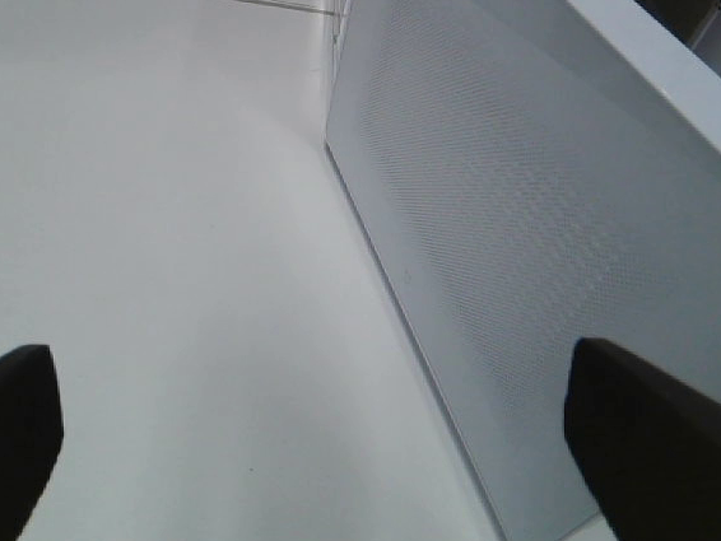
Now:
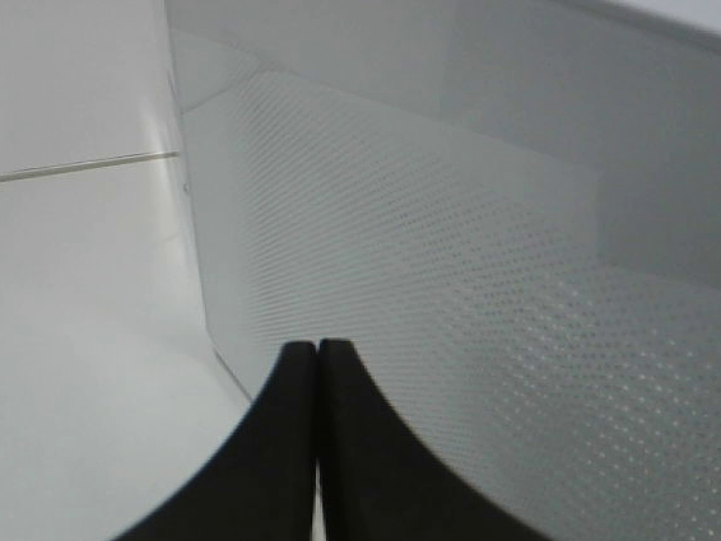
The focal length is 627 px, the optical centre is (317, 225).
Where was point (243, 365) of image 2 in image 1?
[343, 152]
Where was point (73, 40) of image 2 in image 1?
out of view
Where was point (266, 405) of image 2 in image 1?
on the gripper
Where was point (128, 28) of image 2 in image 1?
out of view
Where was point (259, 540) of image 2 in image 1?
on the gripper
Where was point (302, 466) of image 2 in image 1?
on the gripper
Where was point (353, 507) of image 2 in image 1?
on the gripper
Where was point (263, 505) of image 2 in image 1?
on the gripper
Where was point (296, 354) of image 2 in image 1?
on the gripper
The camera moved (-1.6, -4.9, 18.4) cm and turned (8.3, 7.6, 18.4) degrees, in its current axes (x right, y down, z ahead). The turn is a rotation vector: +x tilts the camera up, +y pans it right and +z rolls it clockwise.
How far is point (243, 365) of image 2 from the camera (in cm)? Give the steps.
In image 1: (343, 152)
Lens distortion: small
With the camera's turn undone = (343, 152) rotated by (-8.3, -7.6, -18.4) degrees = (251, 250)
Shift in y = 250 - 365 = -115 px
Pixels from centre = 250 - 225 = 25 px
Depth = (focal length * move down - pixels from centre * move ahead) / shift = (627 * (-4.9) - 25 * 18.4) / (-115) = (-3072.3 - 460) / (-115) = -3532.3 / (-115) = 30.7 cm
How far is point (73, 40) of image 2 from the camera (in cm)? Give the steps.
In image 1: out of view, so can't triangulate
Depth by eye ≈ 62.6 cm
